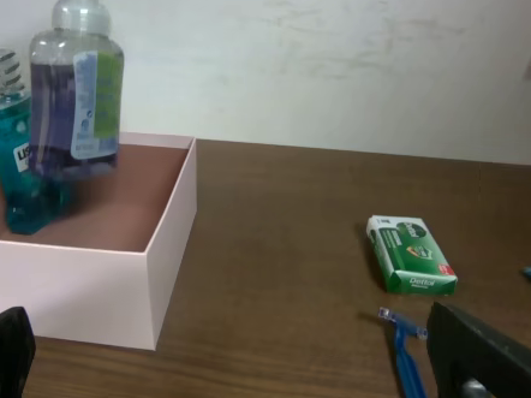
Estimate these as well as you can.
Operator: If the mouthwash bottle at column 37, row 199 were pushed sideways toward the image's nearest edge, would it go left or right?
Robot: Left
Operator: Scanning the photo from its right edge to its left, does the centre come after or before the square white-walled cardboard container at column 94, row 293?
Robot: Before
